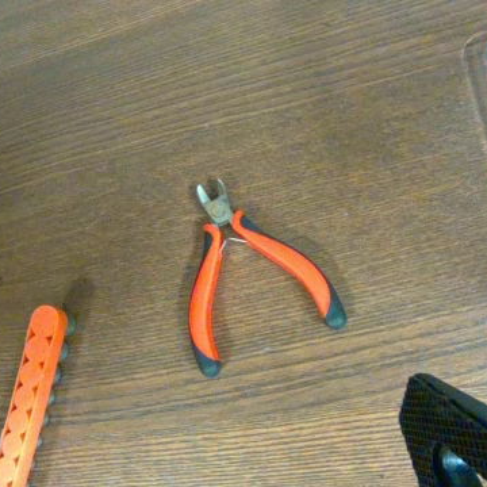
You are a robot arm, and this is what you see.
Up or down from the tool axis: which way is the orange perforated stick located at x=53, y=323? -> down
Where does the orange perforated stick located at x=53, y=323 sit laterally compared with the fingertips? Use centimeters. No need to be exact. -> 8 cm left
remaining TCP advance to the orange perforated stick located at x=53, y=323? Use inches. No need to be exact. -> 5 in
